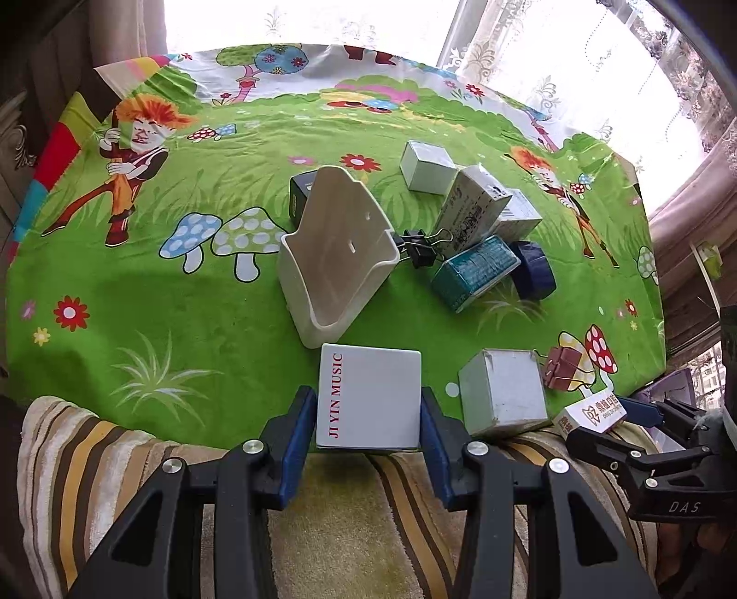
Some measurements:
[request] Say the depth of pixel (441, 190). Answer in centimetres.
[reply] Around 24.8 cm.
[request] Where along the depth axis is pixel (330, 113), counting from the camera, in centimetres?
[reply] 30.6 cm.
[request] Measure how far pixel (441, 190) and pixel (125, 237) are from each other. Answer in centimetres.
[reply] Roughly 29.2 cm in a straight line.
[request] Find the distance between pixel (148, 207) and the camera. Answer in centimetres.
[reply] The camera is 18.8 cm from pixel (148, 207).
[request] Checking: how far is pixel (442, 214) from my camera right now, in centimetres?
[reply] About 19.3 cm from the camera.
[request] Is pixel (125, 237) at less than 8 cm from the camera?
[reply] no
